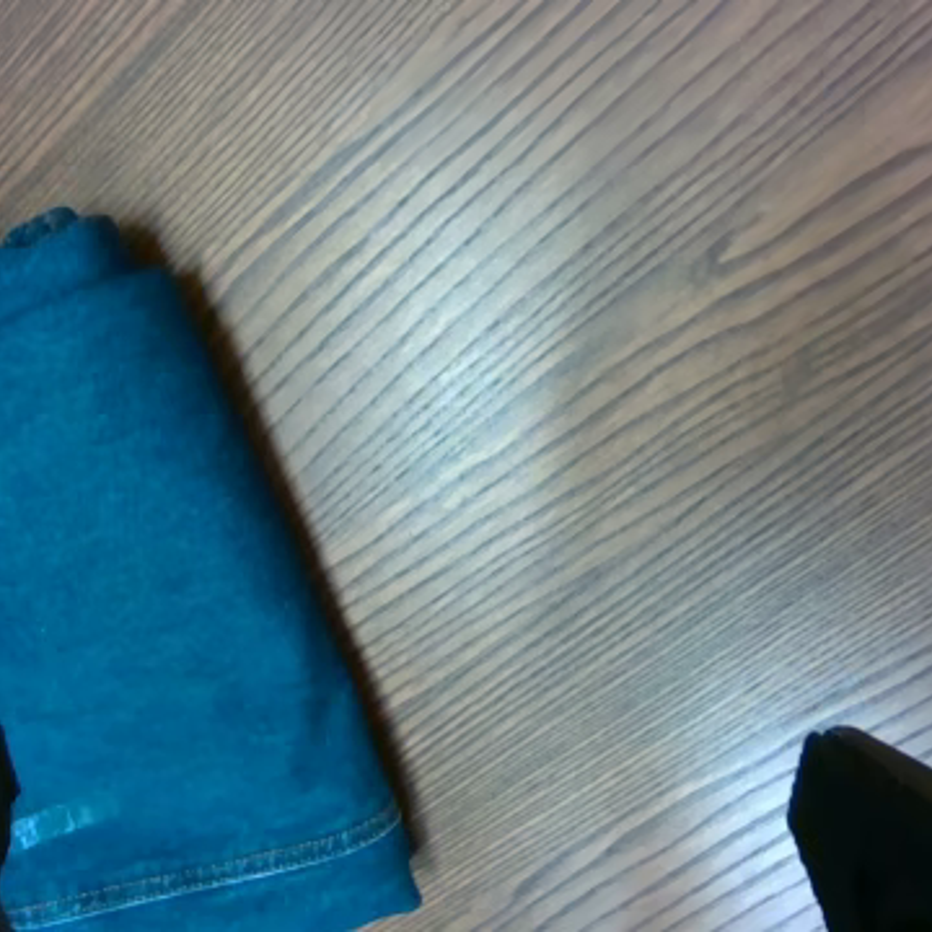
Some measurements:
| required lateral move for the garment at [32, 467] | Left. |
| forward gap from the fingertips along the gripper's axis to the garment at [32, 467] | 0.211 m. |
